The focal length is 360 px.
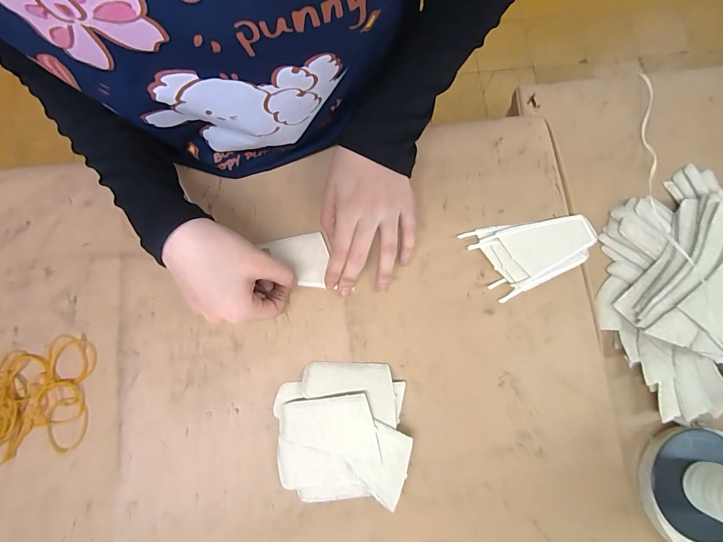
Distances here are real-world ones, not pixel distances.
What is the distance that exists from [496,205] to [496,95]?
996 mm

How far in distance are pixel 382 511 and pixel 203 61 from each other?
1.223 ft

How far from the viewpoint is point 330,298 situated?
352mm

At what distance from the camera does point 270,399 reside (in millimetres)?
335

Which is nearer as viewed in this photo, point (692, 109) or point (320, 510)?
point (320, 510)

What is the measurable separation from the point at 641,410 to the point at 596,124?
1.050 ft

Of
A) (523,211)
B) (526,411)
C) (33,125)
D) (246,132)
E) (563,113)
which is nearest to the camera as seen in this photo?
(246,132)

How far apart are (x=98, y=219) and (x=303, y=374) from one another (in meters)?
0.257

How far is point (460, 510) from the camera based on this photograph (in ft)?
1.045

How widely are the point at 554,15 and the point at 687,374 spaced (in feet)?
4.505

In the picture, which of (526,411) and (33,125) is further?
(33,125)

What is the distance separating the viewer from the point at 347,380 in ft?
1.083

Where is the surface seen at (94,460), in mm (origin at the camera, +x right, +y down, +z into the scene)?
(-240, 170, 321)

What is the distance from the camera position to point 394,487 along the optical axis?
0.305 m

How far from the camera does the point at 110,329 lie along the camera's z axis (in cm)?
34.0

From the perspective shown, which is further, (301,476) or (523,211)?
(523,211)

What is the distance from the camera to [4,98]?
1158 mm

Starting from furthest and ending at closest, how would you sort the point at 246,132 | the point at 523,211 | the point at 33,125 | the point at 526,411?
the point at 33,125 → the point at 523,211 → the point at 526,411 → the point at 246,132

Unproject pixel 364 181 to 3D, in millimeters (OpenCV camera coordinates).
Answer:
(3, -82, 326)

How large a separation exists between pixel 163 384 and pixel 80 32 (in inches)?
10.84

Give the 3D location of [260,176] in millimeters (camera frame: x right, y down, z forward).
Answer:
(-104, -97, 370)

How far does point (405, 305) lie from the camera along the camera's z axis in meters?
0.353

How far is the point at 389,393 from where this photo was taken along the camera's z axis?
327 millimetres
